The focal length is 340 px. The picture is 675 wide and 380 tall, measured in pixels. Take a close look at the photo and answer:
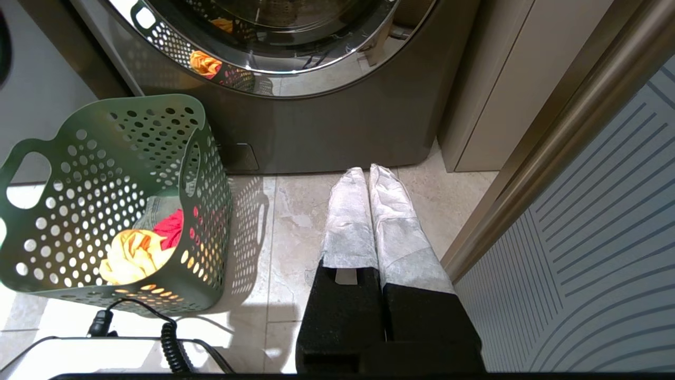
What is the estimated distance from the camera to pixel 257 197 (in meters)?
0.92

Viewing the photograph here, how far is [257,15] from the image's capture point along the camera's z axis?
2.088 feet

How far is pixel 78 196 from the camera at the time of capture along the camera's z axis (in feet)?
2.15

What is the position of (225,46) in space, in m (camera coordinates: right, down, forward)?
(-0.203, -0.244, 0.589)

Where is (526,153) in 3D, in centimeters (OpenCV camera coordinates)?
(18.0, -3.3, 33.4)

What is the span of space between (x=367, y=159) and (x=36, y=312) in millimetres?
831

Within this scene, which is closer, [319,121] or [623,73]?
[623,73]

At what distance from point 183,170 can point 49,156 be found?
262 millimetres

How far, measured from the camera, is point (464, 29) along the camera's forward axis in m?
0.60

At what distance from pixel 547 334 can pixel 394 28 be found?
0.50 metres

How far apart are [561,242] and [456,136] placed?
50.8 cm

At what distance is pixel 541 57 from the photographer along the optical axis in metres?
0.62

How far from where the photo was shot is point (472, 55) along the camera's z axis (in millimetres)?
693

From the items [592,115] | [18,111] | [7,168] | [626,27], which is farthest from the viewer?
[18,111]

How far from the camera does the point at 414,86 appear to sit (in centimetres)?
68.9

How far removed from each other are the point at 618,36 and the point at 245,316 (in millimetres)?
759

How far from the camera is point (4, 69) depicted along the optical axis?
2.107 ft

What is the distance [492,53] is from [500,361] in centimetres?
54.0

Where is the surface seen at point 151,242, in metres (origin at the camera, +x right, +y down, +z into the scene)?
(-0.401, 0.115, 0.708)

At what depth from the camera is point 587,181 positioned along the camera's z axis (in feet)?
1.06

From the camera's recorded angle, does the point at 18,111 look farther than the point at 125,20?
Yes

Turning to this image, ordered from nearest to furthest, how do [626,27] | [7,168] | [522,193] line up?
[626,27] → [522,193] → [7,168]

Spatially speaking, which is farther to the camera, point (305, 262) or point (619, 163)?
point (305, 262)
